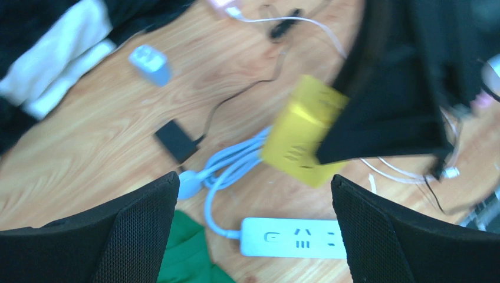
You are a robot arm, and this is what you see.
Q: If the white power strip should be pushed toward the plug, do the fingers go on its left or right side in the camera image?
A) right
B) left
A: A)
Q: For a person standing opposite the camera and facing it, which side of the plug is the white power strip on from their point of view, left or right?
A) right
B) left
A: B)
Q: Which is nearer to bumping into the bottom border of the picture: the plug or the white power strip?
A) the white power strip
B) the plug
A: A)
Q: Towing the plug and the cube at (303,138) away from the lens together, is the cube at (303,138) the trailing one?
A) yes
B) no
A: A)
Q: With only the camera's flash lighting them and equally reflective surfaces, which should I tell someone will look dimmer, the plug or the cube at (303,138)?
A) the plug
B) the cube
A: A)
